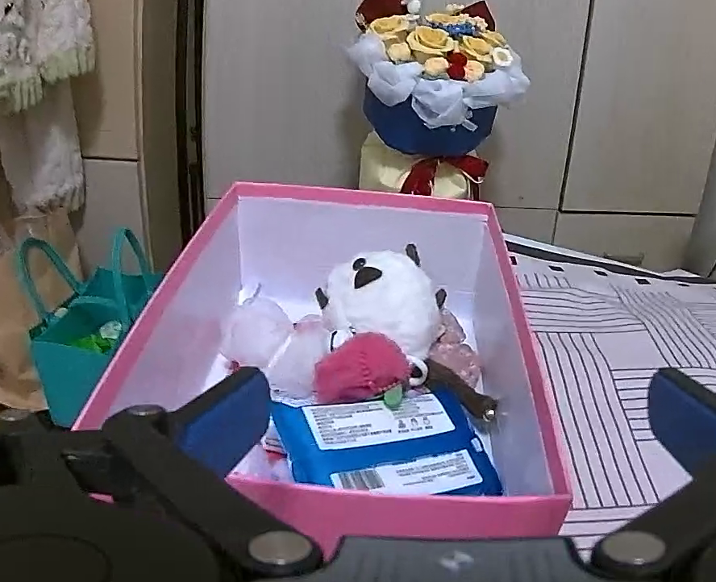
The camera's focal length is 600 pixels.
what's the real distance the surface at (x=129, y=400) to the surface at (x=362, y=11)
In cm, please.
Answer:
The estimated distance from the surface at (x=362, y=11) to the surface at (x=129, y=400) is 74.0 cm.
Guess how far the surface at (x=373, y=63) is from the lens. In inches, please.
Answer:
The camera is separated from the surface at (x=373, y=63) by 30.6 in.
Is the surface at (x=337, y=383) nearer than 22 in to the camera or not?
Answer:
yep
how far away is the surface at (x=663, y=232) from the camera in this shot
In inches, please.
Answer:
The surface at (x=663, y=232) is at a depth of 47.5 in.
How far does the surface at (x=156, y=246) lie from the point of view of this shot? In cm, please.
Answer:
Along the camera's viewing axis, the surface at (x=156, y=246) is 132.7 cm out.
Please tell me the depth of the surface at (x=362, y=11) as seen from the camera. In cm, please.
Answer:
Along the camera's viewing axis, the surface at (x=362, y=11) is 83.9 cm out.
